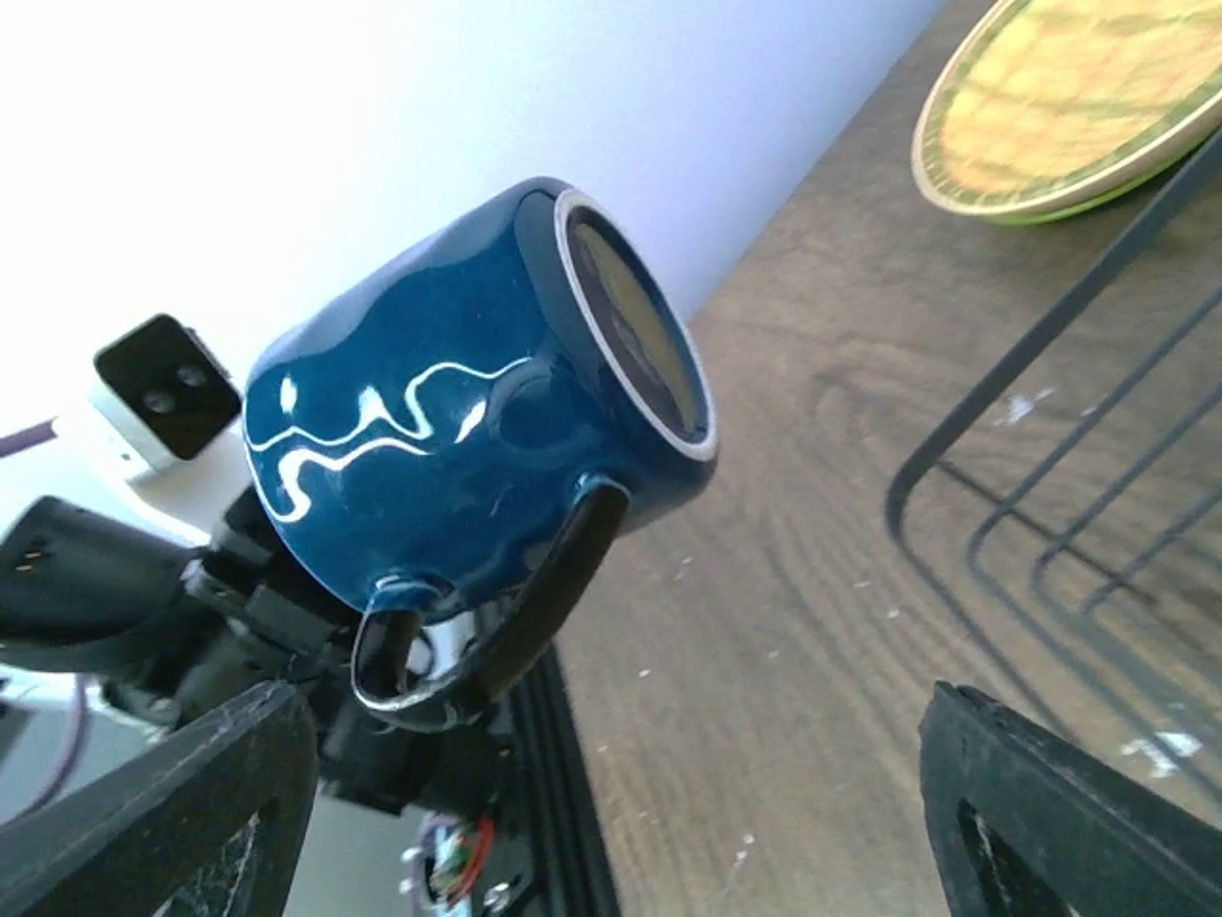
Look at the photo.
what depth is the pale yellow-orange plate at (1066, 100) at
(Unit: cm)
39.2 centimeters
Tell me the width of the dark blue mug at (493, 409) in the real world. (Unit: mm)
108 millimeters
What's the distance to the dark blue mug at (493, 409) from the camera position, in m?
0.144 meters
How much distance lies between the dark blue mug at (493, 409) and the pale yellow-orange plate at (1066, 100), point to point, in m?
0.406 meters
